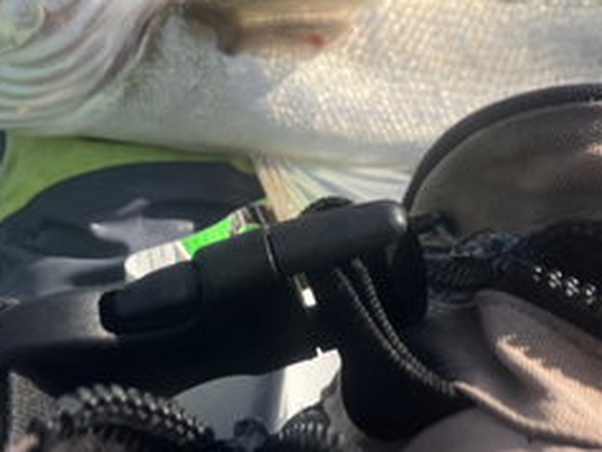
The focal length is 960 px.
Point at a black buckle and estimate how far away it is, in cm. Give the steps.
Pixel: (209, 308)
Edges: (1, 364), (417, 252)
Span in pixels = √((417 − 1)² + (364 − 252)²) = 431 px
Physical span ≈ 10.2 cm
Depth = focal length × physical span / span in pixels = 960 × 10.2 / 431 = 22.7 cm
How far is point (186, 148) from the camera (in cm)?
36.5
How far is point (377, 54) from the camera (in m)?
0.376
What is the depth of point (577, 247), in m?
0.204
